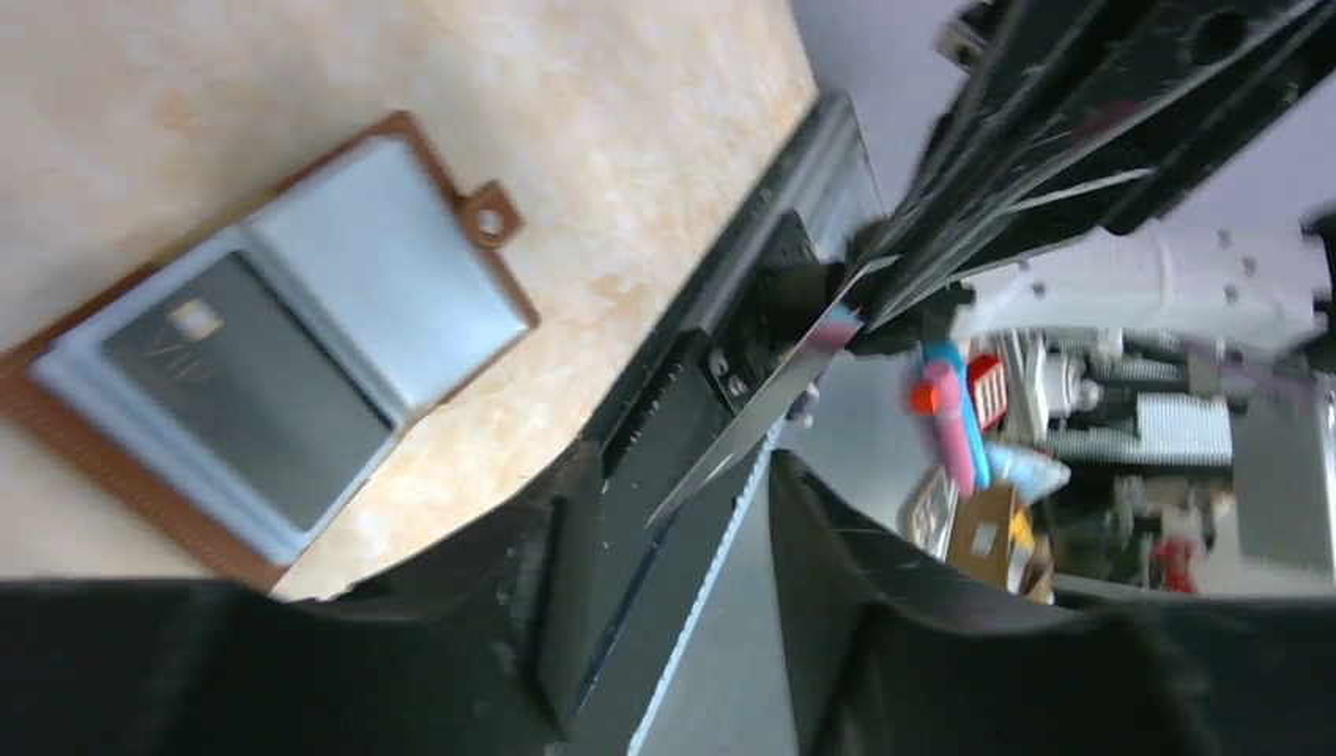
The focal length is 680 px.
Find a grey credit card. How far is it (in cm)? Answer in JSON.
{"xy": [219, 355], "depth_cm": 21.6}
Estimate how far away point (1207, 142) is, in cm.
15.5
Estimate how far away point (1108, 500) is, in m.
4.473
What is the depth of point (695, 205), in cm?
47.2
